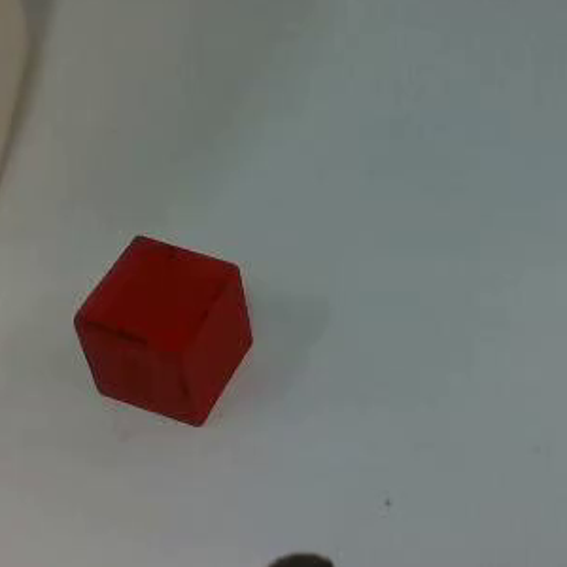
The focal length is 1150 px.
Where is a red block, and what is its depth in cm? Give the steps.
Pixel: (165, 327)
Opposite edges: (86, 302), (244, 355)
Size in the image = sqrt((244 - 86)^2 + (355 - 302)^2) = 167 px
True size: about 6.5 cm
Depth = focal length * true size / size in the image = 1150 * 6.5 / 167 = 44.8 cm
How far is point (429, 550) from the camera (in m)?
0.41
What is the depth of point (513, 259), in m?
0.50
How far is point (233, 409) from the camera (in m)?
0.45
